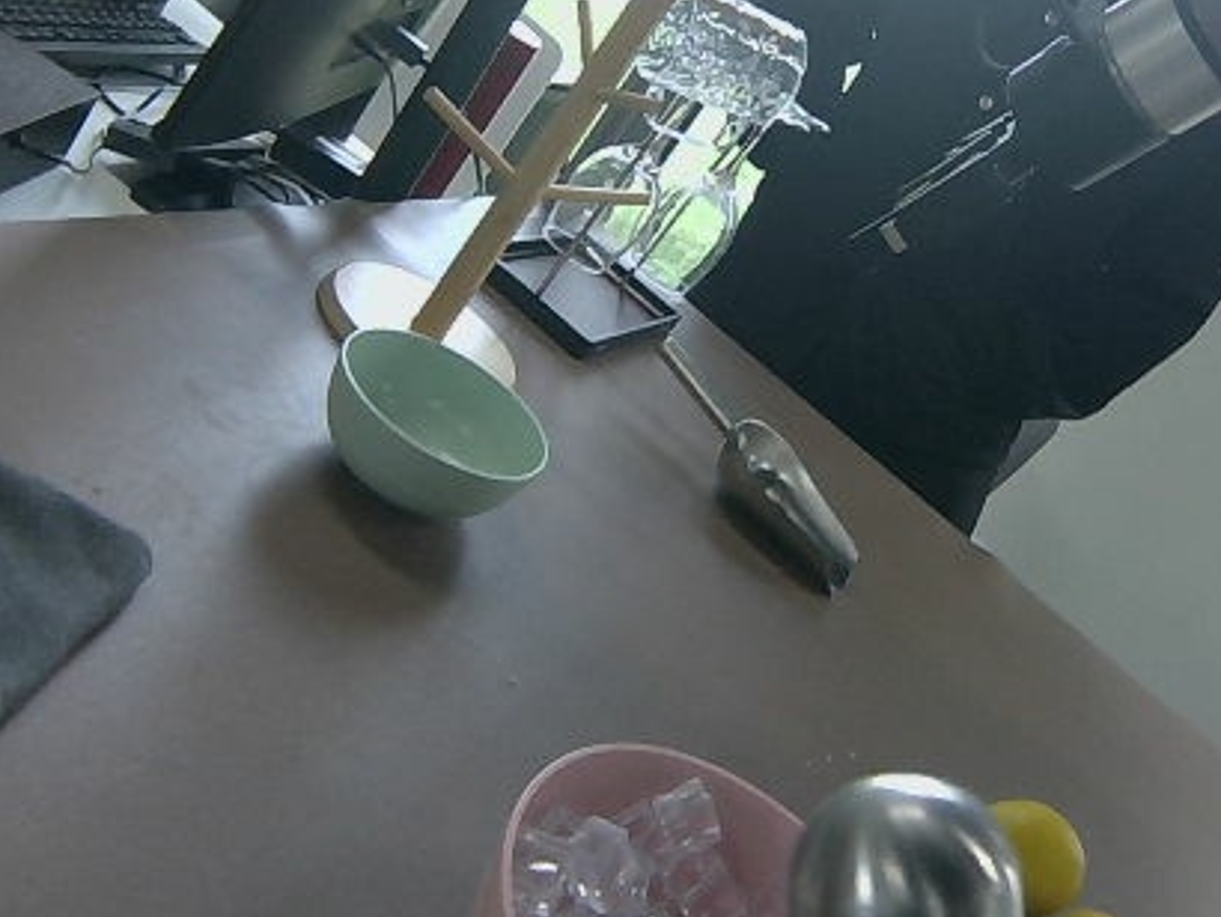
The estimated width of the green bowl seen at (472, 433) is 12.9 centimetres.
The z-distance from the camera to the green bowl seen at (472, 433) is 84.4 centimetres.
